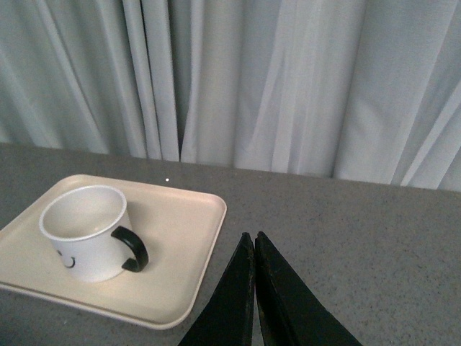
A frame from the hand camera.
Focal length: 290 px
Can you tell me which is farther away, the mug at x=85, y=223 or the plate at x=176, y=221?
The plate
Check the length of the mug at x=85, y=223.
About 11.8 centimeters
